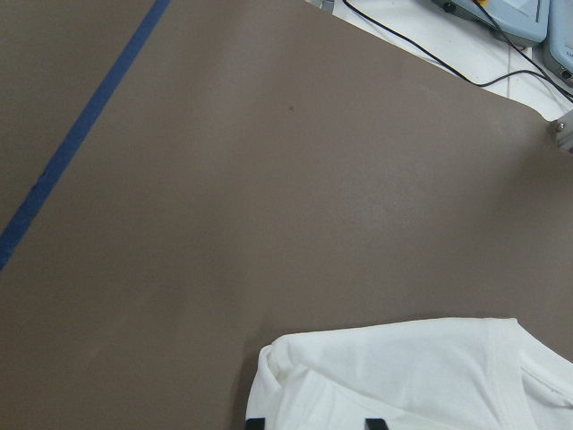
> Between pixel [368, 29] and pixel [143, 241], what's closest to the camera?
pixel [143, 241]
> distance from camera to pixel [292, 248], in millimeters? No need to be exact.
274
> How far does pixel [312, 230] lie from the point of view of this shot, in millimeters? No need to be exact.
284
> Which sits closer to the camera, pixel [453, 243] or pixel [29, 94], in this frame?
pixel [29, 94]
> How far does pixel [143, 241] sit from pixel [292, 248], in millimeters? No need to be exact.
93
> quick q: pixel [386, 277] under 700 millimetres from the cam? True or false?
true
